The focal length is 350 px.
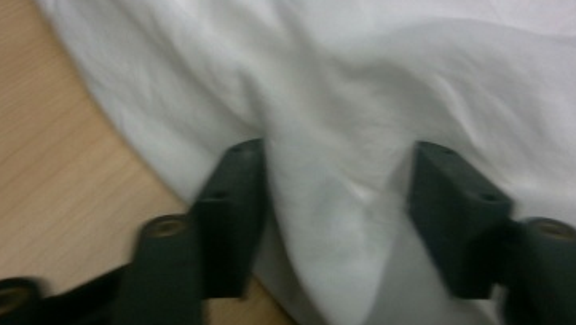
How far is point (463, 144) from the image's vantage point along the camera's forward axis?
0.10m

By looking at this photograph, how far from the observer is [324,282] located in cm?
8.8

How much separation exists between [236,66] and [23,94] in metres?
0.09

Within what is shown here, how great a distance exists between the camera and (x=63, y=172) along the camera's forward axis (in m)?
0.12

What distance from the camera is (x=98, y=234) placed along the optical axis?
0.12 m

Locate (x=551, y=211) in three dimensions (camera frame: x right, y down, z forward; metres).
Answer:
(0.074, 0.014, 0.093)

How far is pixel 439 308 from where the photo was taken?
8.2cm

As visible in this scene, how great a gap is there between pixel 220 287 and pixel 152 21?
0.09m

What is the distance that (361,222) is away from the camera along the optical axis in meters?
0.10

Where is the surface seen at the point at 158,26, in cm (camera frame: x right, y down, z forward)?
(-4.4, -4.6, 11.8)

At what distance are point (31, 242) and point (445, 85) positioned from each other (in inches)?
5.53

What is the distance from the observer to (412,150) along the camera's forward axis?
0.10 metres

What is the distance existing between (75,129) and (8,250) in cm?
4.3

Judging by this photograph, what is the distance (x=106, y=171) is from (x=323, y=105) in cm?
7.6

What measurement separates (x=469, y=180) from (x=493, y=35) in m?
0.07

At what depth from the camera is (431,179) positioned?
0.09m

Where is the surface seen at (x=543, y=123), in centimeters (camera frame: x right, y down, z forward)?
(8.0, -1.2, 10.4)

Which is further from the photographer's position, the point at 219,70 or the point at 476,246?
the point at 219,70

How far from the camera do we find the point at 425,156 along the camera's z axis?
9.1 centimetres

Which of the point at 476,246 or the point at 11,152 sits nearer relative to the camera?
the point at 476,246
